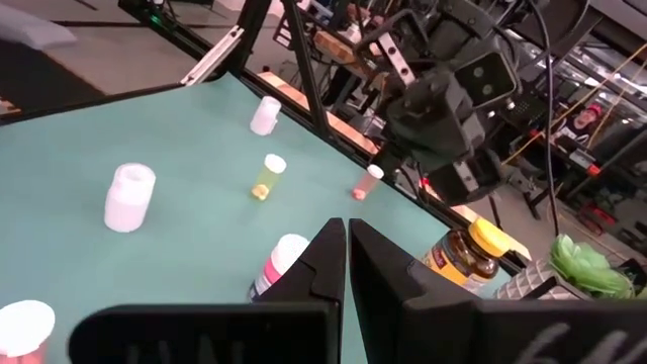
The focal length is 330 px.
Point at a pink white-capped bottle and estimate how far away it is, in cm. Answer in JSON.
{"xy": [374, 175], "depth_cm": 55.0}
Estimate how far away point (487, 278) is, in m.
0.380
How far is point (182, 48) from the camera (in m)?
0.672
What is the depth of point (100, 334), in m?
0.034
